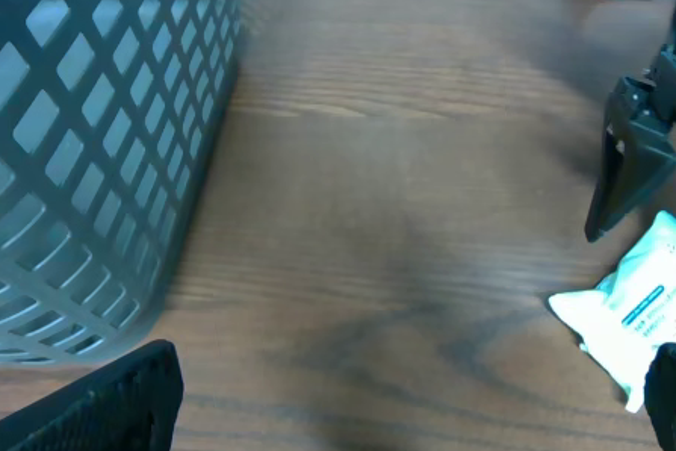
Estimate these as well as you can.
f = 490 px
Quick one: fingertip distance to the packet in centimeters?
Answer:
28.9
